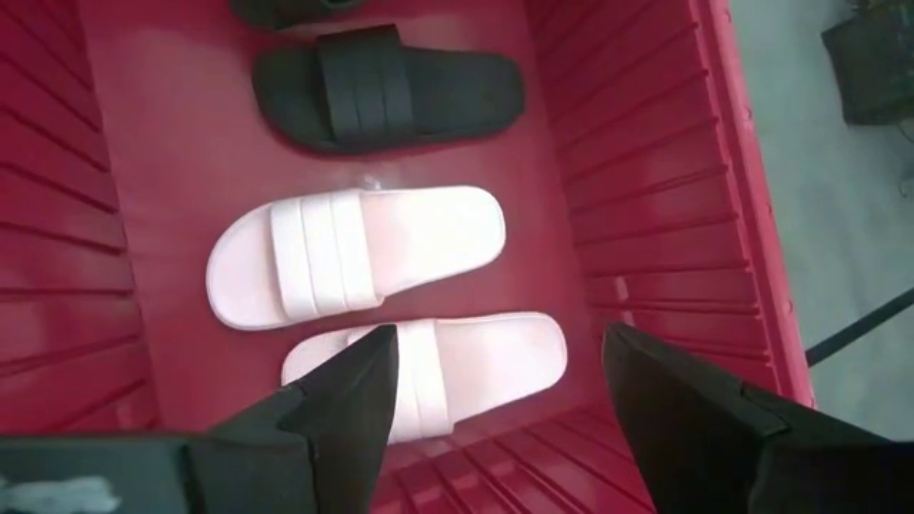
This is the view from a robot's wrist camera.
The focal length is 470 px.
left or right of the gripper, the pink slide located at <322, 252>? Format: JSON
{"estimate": "left"}

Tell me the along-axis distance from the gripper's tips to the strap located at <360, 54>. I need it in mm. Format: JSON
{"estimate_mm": 323}

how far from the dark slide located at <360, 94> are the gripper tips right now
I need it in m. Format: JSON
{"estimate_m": 0.325}

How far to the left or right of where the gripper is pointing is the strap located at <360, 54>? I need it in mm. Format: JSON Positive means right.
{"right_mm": -94}

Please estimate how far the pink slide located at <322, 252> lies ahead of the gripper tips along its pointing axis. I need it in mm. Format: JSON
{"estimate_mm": 237}

